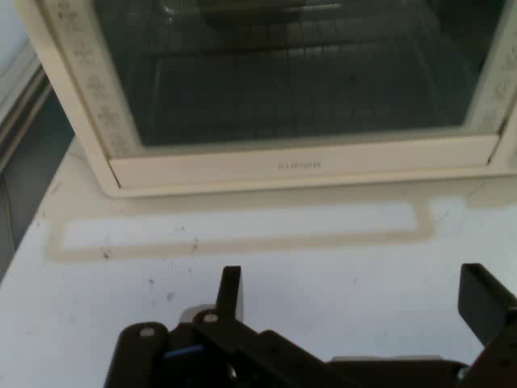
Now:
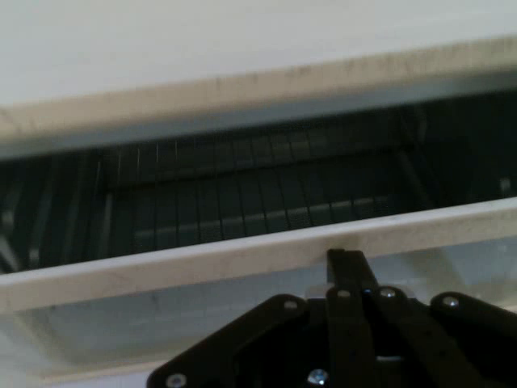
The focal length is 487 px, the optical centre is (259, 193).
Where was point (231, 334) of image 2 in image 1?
on the gripper
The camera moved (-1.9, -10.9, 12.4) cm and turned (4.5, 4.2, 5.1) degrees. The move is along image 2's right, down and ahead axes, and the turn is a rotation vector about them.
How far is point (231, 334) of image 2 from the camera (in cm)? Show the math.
Same point in image 1: it moves with the camera, so can't triangulate
Depth by eye: about 11.8 cm
